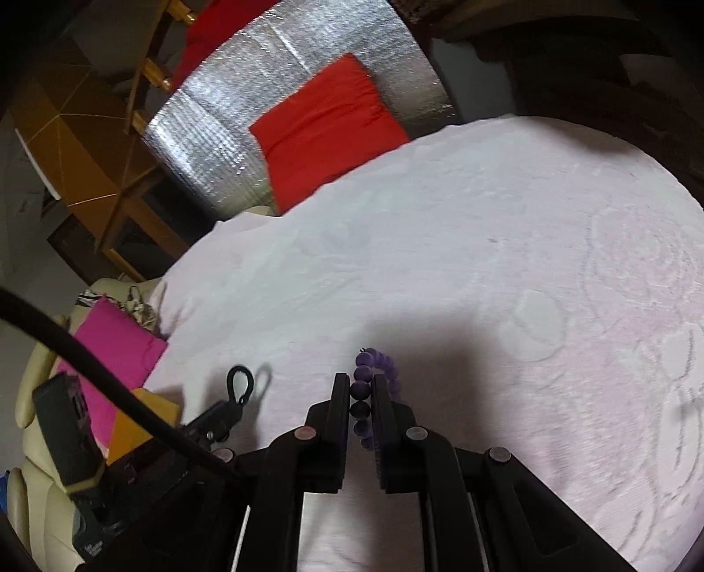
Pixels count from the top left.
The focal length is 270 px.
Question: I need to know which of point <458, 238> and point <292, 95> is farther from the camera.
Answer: Point <292, 95>

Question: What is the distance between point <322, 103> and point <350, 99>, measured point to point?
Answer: 8.1 cm

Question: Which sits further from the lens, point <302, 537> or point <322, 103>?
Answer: Point <322, 103>

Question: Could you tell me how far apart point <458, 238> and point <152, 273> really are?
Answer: 122.9 cm

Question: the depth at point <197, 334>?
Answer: 44.6 cm

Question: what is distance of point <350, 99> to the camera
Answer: 55.3 cm

